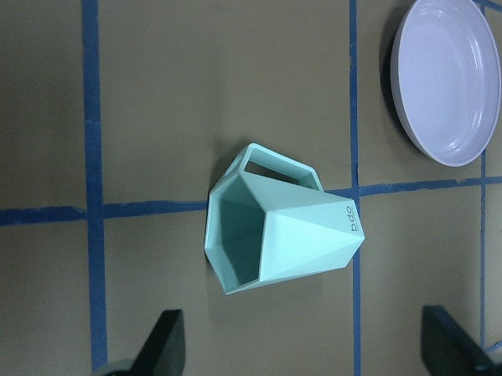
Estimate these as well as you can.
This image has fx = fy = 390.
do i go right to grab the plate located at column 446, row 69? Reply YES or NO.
YES
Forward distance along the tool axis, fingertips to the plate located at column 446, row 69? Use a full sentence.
The forward distance from the fingertips along the gripper's pointing direction to the plate located at column 446, row 69 is 0.323 metres.
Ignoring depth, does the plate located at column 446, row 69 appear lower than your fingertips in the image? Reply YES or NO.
NO.
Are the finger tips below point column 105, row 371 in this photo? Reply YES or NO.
NO.
